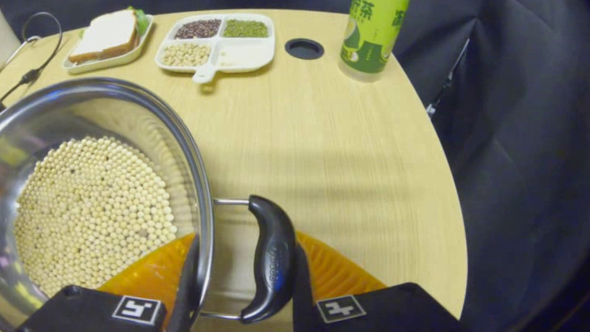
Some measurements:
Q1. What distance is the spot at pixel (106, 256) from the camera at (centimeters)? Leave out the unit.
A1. 15.2

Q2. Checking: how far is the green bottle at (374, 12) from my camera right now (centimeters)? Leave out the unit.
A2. 20.7

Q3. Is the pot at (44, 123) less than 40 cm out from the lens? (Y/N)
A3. Y.

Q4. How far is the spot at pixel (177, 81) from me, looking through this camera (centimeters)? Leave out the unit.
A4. 27.8

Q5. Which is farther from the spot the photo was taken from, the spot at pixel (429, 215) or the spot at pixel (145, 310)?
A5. spot at pixel (429, 215)

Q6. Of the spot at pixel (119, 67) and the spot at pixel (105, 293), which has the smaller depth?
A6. spot at pixel (105, 293)

